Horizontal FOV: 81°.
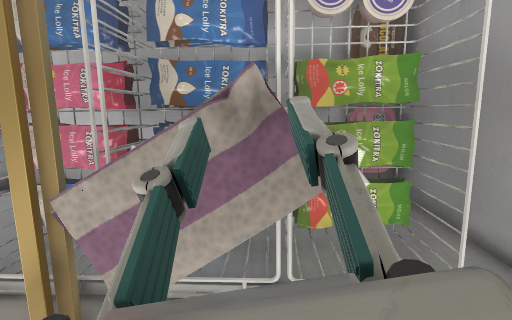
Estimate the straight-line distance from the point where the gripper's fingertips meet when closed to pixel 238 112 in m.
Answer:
0.09

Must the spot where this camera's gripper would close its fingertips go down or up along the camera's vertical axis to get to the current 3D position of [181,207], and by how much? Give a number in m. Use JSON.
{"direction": "down", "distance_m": 0.034}

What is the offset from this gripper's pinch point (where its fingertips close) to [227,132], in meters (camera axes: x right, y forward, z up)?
(-0.019, 0.082, 0.011)

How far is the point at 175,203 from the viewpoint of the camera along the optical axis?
0.14 metres

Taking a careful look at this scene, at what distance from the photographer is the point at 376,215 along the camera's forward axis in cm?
9.5

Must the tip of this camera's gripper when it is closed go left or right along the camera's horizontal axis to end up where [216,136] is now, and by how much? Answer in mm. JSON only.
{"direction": "left", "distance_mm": 29}

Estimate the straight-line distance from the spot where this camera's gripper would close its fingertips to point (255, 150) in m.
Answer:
0.10

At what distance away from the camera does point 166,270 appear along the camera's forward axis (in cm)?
11.0

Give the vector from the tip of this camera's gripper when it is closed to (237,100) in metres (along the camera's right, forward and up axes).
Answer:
(-0.011, 0.083, 0.038)

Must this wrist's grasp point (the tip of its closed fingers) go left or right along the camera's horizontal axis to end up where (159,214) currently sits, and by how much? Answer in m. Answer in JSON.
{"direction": "left", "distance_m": 0.031}

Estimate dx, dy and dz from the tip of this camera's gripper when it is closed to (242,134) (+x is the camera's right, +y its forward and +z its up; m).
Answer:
(-0.006, 0.083, 0.010)

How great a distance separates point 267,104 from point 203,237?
133 mm

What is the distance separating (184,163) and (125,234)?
0.610 feet

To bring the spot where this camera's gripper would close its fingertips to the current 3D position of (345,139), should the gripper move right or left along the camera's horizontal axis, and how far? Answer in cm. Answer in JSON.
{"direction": "right", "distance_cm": 4.2}

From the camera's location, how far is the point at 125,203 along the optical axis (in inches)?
11.10

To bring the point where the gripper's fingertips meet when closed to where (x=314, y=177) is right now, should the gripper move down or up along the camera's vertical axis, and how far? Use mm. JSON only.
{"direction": "down", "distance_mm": 20}

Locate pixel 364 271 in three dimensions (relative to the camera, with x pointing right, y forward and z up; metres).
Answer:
(0.027, 0.076, -0.028)

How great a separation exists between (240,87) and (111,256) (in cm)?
20.3

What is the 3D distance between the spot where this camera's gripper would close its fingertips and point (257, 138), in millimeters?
90

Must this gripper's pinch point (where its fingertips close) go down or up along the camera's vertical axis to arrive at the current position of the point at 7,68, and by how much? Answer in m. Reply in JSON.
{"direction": "up", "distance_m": 0.071}
